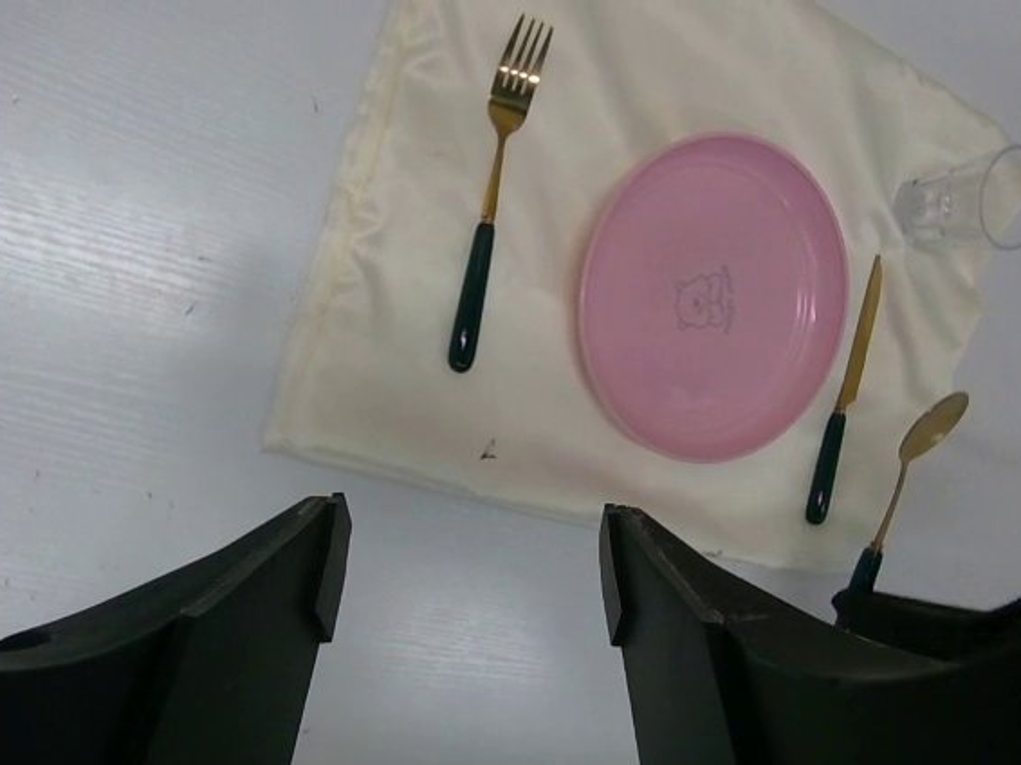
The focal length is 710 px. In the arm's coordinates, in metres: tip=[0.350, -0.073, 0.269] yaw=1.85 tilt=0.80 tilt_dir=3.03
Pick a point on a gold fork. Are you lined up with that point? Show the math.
Gold fork: pixel (520, 67)
Where the gripper would land if it went straight down: (319, 401)
Gap right in the image ~ 0.113 m
Gap up in the image ~ 0.181 m
Image right, in the arm's axes = (cos(yaw), sin(yaw)) = (cos(1.85), sin(1.85)) = (-0.276, 0.961)
Image up, in the arm's axes = (-sin(yaw), cos(yaw)) = (-0.961, -0.276)
Move = gap right * image right + gap up * image up = 0.113 * (-0.276, 0.961) + 0.181 * (-0.961, -0.276) = (-0.205, 0.059) m
New position = tip + move = (0.350, -0.073) + (-0.205, 0.059) = (0.145, -0.014) m
Length of the move = sqrt((-0.205)**2 + 0.059**2) = 0.213 m
Lined up (within 0.02 m)? 0.213 >= 0.02, so no
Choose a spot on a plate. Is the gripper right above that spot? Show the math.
Plate: pixel (711, 302)
Where the gripper would land if it went straight down: (319, 401)
Gap right in the image ~ 0.247 m
Gap up in the image ~ 0.056 m
Image right, in the arm's axes = (cos(yaw), sin(yaw)) = (cos(1.85), sin(1.85)) = (-0.276, 0.961)
Image up, in the arm's axes = (-sin(yaw), cos(yaw)) = (-0.961, -0.276)
Move = gap right * image right + gap up * image up = 0.247 * (-0.276, 0.961) + 0.056 * (-0.961, -0.276) = (-0.122, 0.222) m
New position = tip + move = (0.350, -0.073) + (-0.122, 0.222) = (0.228, 0.149) m
Length of the move = sqrt((-0.122)**2 + 0.222**2) = 0.253 m
Lined up (within 0.02 m)? 0.253 >= 0.02, so no
